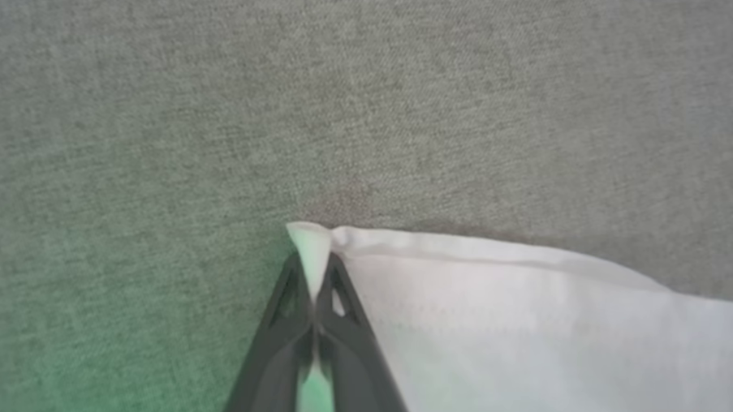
From where the picture was taken, point (99, 207) is about 9.3 centimeters away.
In camera coordinates, point (118, 64) has a depth of 9.5 centimeters.
Point (245, 26) has a depth from the camera of 10.5 centimeters.
Looking through the camera, point (188, 175) is about 10.0 centimeters away.
From point (58, 172) to point (328, 169) it is 6.9 centimeters.
